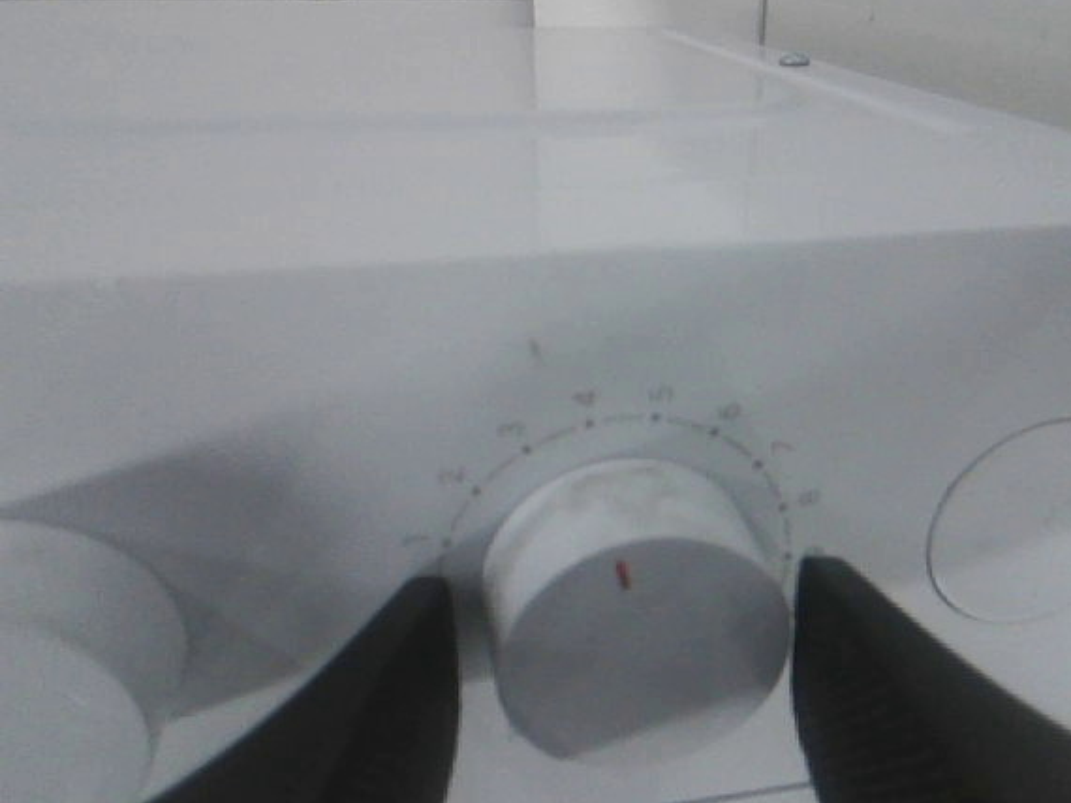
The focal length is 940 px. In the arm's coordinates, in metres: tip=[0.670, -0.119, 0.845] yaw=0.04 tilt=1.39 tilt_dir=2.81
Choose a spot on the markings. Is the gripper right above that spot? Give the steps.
Markings: pixel (658, 416)
Where the gripper would land: (603, 638)
Error right in the picture ≈ 0.004 m
Error up in the picture ≈ 0.028 m
Picture right, in the arm's axes = (cos(yaw), sin(yaw)) = (cos(0.04), sin(0.04)) = (0.999, 0.040)
Picture up, in the arm's axes = (-sin(yaw), cos(yaw)) = (-0.040, 0.999)
Move = error right × picture right + error up × picture up = 0.004 × (0.999, 0.040) + 0.028 × (-0.040, 0.999) = (0.003, 0.028) m
Target = tip + move = (0.670, -0.119) + (0.003, 0.028) = (0.673, -0.091) m
Distance to move = √(0.003² + 0.028²) = 0.028 m
Lined up (within 0.02 m)? 0.028 ≥ 0.02, so no
